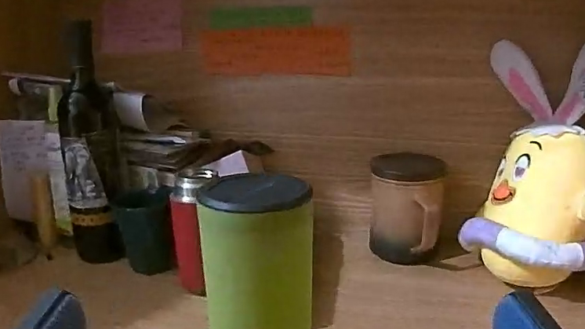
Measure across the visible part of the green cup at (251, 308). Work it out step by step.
Actual span ≈ 6.0 cm
Opposite edges: (208, 308), (310, 308)
Span in pixels = 310 − 208 = 102 px
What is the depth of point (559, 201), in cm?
41.5
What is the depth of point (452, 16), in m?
0.549
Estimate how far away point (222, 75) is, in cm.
66.3
